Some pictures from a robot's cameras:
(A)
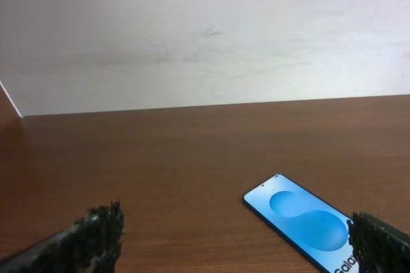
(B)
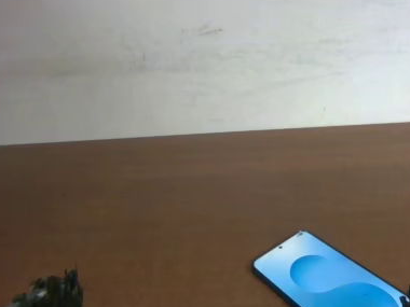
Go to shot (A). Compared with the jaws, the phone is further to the right in the image.
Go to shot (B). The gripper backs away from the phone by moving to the left.
